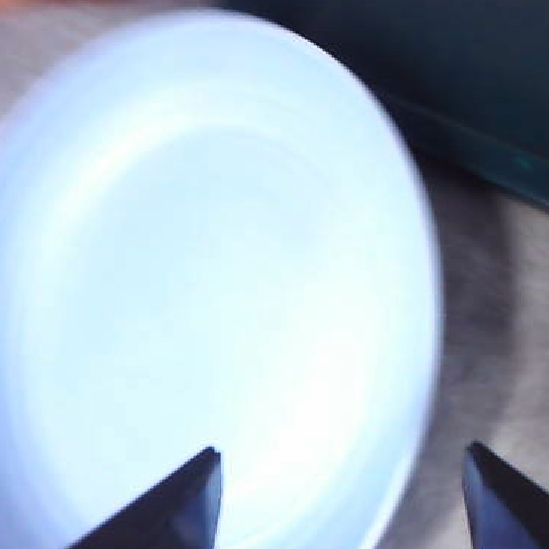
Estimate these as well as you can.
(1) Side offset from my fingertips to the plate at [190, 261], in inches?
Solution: left: 2.1 inches
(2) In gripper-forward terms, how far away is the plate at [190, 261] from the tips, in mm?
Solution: 119 millimeters
